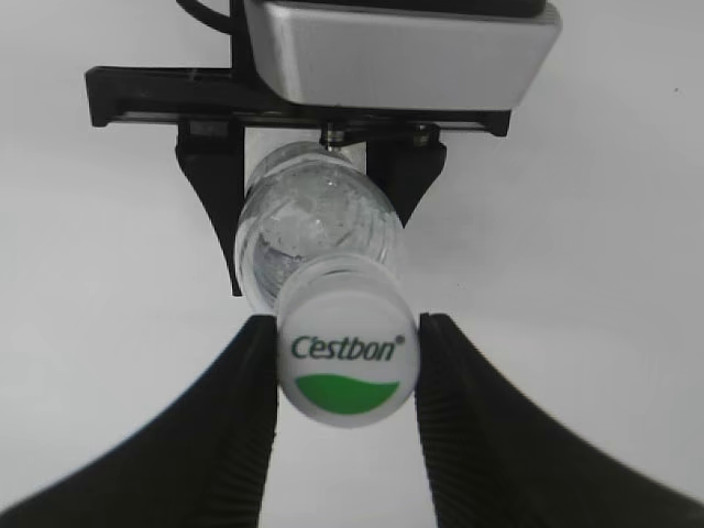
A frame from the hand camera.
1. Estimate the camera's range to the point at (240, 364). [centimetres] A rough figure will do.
9 cm.
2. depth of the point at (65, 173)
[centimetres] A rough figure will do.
27 cm.
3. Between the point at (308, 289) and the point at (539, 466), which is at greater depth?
The point at (308, 289).
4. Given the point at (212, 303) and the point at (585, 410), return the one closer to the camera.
The point at (212, 303).
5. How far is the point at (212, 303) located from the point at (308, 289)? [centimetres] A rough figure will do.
20 cm.
